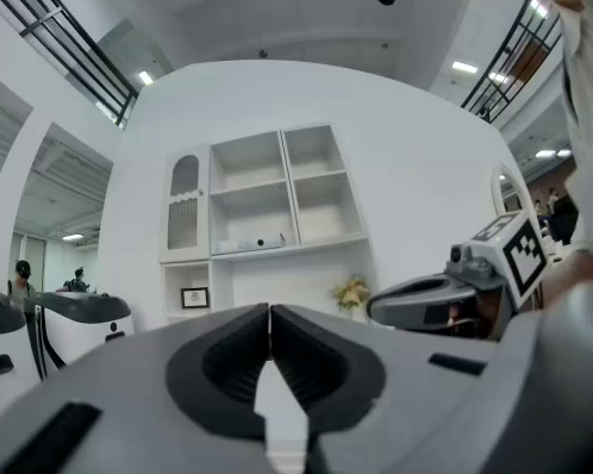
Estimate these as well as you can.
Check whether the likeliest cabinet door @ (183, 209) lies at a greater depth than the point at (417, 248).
No.
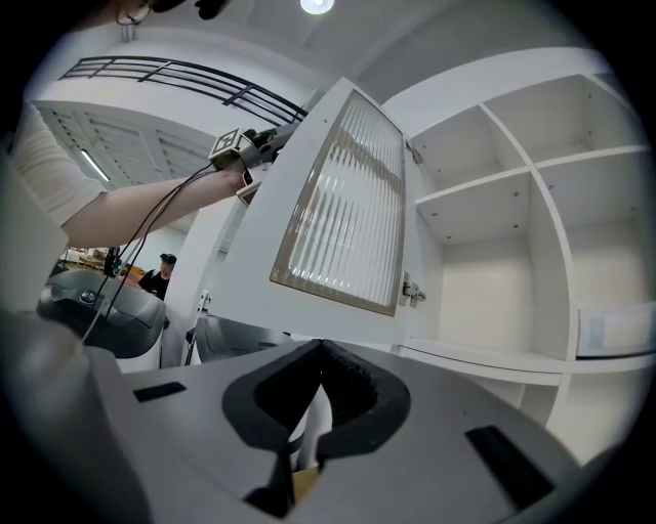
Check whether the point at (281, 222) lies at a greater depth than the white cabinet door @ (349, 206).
No.
